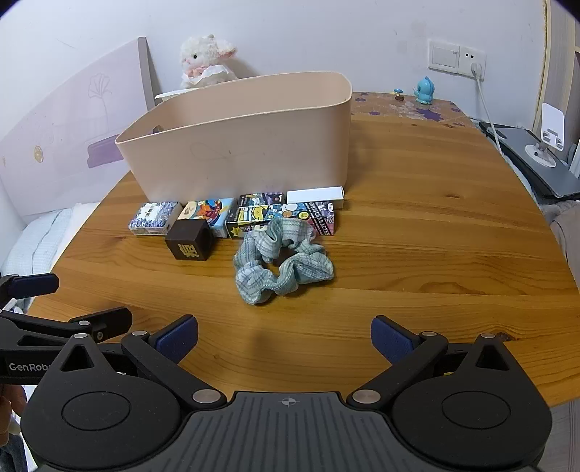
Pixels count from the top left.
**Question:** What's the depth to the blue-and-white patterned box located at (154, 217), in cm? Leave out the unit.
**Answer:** 30.9

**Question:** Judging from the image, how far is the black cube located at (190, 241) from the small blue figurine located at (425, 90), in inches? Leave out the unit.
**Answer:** 24.7

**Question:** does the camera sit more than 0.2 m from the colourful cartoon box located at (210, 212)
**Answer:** yes

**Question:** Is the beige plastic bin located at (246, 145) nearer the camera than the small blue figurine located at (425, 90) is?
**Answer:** yes

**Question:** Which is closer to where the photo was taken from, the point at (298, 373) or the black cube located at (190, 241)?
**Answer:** point at (298, 373)

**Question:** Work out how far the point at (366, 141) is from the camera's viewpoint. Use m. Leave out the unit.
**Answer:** 0.408

